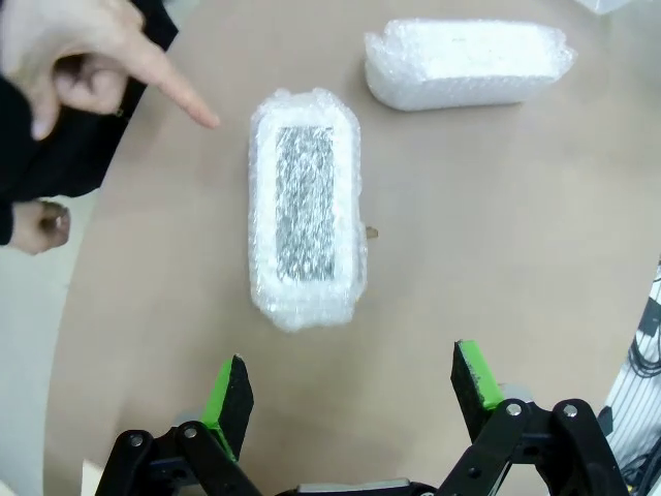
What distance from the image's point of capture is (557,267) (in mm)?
323

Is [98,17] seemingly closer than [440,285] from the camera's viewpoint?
Yes

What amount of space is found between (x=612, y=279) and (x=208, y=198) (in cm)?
42.4

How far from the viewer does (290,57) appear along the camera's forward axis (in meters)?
0.302

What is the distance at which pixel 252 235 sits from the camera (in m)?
0.260

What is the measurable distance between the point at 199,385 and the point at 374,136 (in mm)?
270

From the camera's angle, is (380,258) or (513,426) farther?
(380,258)

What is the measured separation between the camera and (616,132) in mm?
320

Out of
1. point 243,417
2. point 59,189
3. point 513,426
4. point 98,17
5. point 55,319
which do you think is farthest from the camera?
point 55,319

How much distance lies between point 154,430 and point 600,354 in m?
0.484

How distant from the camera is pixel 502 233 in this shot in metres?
0.318

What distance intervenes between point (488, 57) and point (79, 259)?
392mm

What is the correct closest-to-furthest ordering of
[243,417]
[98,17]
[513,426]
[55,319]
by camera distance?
[513,426] → [243,417] → [98,17] → [55,319]

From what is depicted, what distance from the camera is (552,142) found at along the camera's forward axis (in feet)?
1.039

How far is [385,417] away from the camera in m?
0.322

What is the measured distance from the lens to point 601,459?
0.065 metres

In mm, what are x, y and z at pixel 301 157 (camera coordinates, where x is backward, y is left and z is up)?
(-256, 20, 66)

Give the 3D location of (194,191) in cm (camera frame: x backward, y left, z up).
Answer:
(-30.4, 11.5, 5.2)

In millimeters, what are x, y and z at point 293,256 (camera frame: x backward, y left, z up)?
(-259, 25, -3)

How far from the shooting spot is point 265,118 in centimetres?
25.4

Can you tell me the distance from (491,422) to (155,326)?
29.8 centimetres

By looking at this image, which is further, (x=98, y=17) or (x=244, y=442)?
(x=244, y=442)

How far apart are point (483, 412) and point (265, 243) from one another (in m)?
0.190
